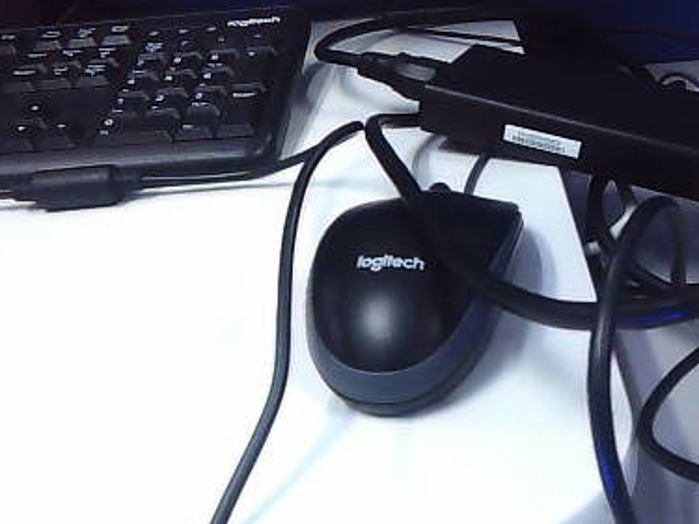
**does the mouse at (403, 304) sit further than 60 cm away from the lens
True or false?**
False.

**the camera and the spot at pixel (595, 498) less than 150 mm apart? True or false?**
False.

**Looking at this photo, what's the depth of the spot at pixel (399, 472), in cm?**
That's 21.9 cm.

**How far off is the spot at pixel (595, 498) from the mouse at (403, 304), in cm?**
Looks like 7.2 cm.

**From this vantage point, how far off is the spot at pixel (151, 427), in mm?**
That's 249 mm.

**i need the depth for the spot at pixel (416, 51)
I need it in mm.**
514 mm, roughly.

